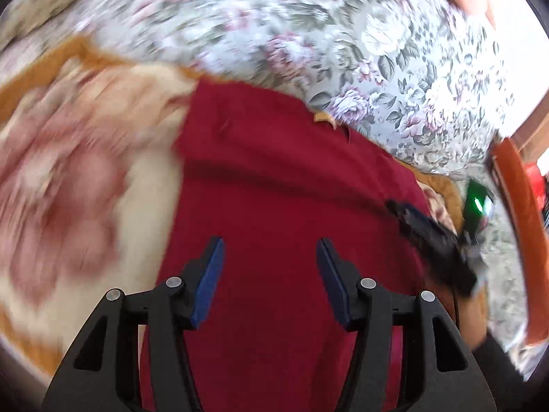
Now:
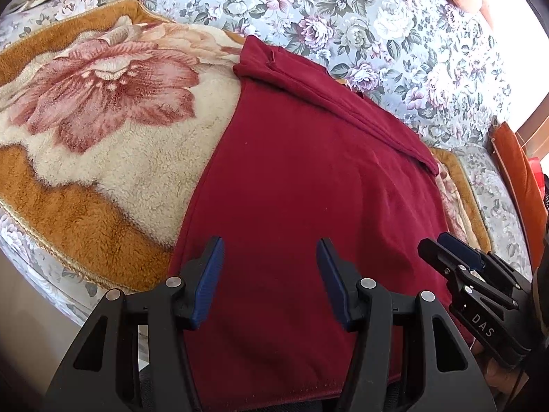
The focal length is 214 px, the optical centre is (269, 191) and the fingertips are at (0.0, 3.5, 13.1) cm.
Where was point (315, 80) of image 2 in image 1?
[281, 139]
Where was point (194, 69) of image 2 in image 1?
[124, 162]
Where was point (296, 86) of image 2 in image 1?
[251, 164]
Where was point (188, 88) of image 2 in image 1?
[113, 204]
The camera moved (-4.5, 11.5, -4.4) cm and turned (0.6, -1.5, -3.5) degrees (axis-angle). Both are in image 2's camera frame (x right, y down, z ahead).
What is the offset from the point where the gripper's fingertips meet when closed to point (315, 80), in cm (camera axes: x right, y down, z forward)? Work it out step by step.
Match in image 1: (281, 139)
Lens distortion: too large to triangulate
Depth by eye ≈ 29.1 cm
Right of the camera ≈ 7.0 cm
Down from the camera ≈ -17.1 cm
Offset = (right, down, depth) − fingertips = (7.0, -17.1, 29.1) − (0.0, 3.5, 13.1) = (7.0, -20.6, 16.0) cm
Would the fingertips close on that exact spot? no
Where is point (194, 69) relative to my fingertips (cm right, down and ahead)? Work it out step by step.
Match in image 1: (124, 162)
Lens distortion: too large to triangulate
Depth by eye ≈ 22.5 cm
Right of the camera ≈ -9.4 cm
Down from the camera ≈ -15.3 cm
Offset = (right, down, depth) − fingertips = (-9.4, -15.3, 22.5) − (0.0, 3.5, 13.1) = (-9.4, -18.8, 9.4) cm
Would the fingertips close on that exact spot? no
